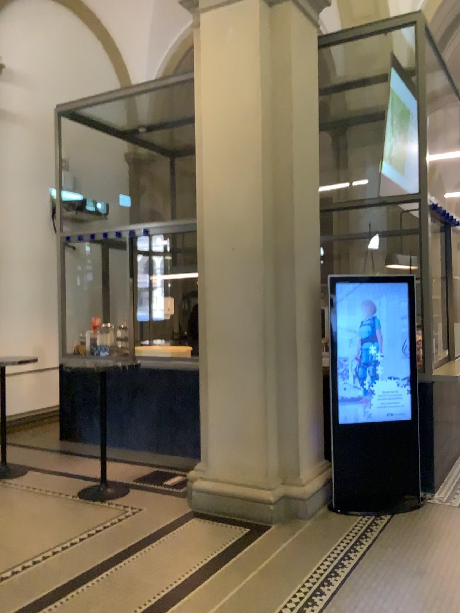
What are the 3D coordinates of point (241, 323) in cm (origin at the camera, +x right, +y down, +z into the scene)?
(9, 13, 433)

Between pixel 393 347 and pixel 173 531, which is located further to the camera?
pixel 393 347

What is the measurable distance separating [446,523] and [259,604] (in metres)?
1.71

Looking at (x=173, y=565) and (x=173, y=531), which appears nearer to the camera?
(x=173, y=565)

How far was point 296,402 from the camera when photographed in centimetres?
438

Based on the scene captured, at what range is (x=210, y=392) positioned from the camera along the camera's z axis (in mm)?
4529

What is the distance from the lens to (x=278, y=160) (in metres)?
4.32

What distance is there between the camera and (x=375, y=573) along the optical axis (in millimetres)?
3329

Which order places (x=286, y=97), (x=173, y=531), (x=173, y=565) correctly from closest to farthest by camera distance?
(x=173, y=565), (x=173, y=531), (x=286, y=97)

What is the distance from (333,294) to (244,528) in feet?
6.15

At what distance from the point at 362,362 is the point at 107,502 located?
233 centimetres

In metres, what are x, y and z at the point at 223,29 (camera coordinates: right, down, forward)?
(-0.05, -2.19, 4.42)

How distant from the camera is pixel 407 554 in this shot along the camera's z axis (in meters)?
3.55

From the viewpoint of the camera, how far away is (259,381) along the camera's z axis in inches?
171

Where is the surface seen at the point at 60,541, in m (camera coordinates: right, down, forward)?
(-1.15, 1.59, 3.85)

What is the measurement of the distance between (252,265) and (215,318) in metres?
0.53

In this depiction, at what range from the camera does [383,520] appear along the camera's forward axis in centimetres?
413

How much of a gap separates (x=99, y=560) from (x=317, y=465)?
75.1 inches

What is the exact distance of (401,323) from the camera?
457 cm

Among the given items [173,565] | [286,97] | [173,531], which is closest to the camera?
[173,565]

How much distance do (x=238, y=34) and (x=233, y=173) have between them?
1080 millimetres

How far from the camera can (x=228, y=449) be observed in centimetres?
443
